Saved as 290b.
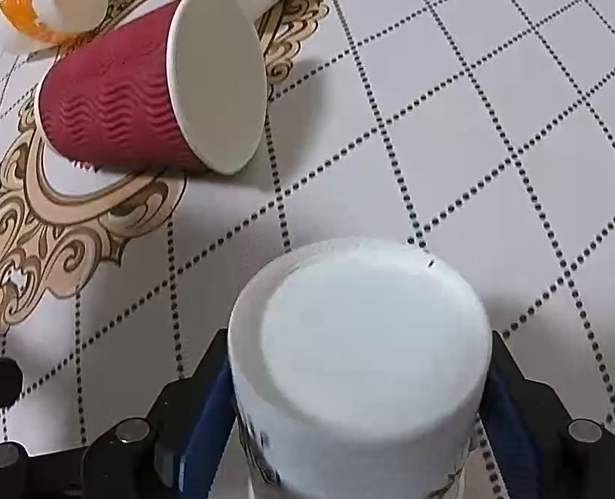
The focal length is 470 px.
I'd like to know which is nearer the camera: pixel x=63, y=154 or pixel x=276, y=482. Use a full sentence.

Checking pixel x=63, y=154 against pixel x=276, y=482, the one with less depth is pixel x=276, y=482.

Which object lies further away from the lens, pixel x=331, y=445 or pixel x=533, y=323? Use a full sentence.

Of pixel x=331, y=445 and pixel x=533, y=323, the more distant from the viewpoint is pixel x=533, y=323.

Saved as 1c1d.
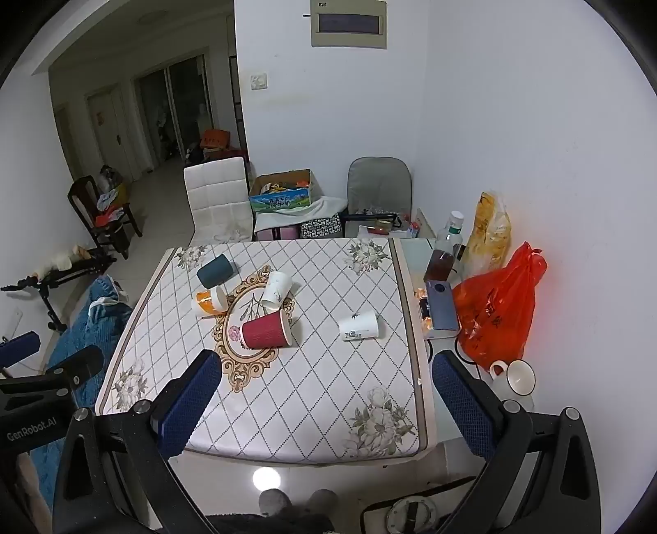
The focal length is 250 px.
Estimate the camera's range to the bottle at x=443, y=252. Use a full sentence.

From where the picture was taken, the bottle at x=443, y=252 is about 65.1 cm away.

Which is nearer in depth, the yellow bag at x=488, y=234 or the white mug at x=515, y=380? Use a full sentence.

In this photo, of the yellow bag at x=488, y=234 and the white mug at x=515, y=380, the one closer to the camera is the white mug.

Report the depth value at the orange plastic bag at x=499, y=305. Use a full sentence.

The camera is separated from the orange plastic bag at x=499, y=305 by 46.7 cm.

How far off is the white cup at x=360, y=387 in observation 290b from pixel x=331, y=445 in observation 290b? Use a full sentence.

The white cup at x=360, y=387 in observation 290b lies at a distance from pixel x=331, y=445 in observation 290b of about 1.3 cm.

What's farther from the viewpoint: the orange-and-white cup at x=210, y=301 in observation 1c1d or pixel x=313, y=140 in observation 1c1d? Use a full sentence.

Comparing how far the orange-and-white cup at x=210, y=301 in observation 1c1d and pixel x=313, y=140 in observation 1c1d are from the camera, the farther is pixel x=313, y=140 in observation 1c1d.

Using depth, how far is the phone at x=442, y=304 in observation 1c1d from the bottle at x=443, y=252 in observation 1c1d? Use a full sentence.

From the phone at x=442, y=304 in observation 1c1d to the bottle at x=443, y=252 in observation 1c1d it is 15.3 cm.

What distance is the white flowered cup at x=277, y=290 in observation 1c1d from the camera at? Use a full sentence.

The distance between the lens and the white flowered cup at x=277, y=290 in observation 1c1d is 65.4 cm.

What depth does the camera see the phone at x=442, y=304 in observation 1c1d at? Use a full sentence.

The phone at x=442, y=304 in observation 1c1d lies at roughly 59.3 cm from the camera.

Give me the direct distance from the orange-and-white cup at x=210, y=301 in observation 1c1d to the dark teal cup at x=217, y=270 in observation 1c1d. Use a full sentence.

In the real scene, the orange-and-white cup at x=210, y=301 in observation 1c1d and the dark teal cup at x=217, y=270 in observation 1c1d are separated by 13.2 cm, point to point.

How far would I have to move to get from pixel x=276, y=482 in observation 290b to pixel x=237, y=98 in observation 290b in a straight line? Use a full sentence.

From pixel x=276, y=482 in observation 290b to pixel x=237, y=98 in observation 290b it is 17.1 cm.

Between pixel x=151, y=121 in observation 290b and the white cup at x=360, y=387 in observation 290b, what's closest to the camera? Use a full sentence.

Depth-wise, of pixel x=151, y=121 in observation 290b and the white cup at x=360, y=387 in observation 290b, the nearer is the white cup at x=360, y=387 in observation 290b.

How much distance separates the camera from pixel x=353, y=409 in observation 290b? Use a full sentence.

Along the camera's viewing axis, pixel x=353, y=409 in observation 290b is 8.2 cm out.

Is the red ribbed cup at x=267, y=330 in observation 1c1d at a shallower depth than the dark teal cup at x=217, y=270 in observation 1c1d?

yes

